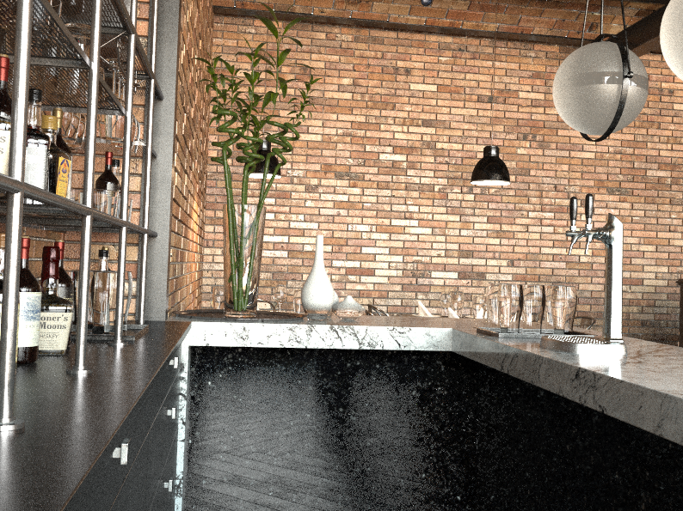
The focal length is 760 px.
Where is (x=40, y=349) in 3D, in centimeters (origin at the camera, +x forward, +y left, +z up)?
(194, 76, -24)

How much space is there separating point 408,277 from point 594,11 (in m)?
3.11

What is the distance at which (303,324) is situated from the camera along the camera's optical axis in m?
3.27

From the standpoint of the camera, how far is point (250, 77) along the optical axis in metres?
3.37

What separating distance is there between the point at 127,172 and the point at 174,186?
3.99ft

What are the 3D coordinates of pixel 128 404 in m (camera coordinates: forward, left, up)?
(1.35, 0.37, -0.26)

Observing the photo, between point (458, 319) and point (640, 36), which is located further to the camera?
point (640, 36)

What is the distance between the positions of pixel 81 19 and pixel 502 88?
614 cm

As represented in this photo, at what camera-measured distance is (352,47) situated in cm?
753

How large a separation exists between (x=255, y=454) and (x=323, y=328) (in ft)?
2.20

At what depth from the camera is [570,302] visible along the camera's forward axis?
305 cm

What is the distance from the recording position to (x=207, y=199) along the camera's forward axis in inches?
288

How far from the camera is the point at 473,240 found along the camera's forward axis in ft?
25.2

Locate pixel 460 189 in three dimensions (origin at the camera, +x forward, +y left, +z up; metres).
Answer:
(7.67, -1.20, 0.67)

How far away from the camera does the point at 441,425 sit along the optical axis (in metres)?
3.54

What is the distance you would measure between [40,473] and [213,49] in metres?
6.87

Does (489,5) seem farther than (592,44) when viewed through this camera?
Yes

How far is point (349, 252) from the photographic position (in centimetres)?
753

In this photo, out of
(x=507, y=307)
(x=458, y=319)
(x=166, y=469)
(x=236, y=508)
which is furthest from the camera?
(x=458, y=319)

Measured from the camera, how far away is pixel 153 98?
282 centimetres

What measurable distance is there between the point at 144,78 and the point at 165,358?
4.17 feet

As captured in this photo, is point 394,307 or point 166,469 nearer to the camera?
point 166,469

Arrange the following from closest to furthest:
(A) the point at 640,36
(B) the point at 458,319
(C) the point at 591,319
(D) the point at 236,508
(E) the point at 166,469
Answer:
(E) the point at 166,469
(D) the point at 236,508
(B) the point at 458,319
(C) the point at 591,319
(A) the point at 640,36
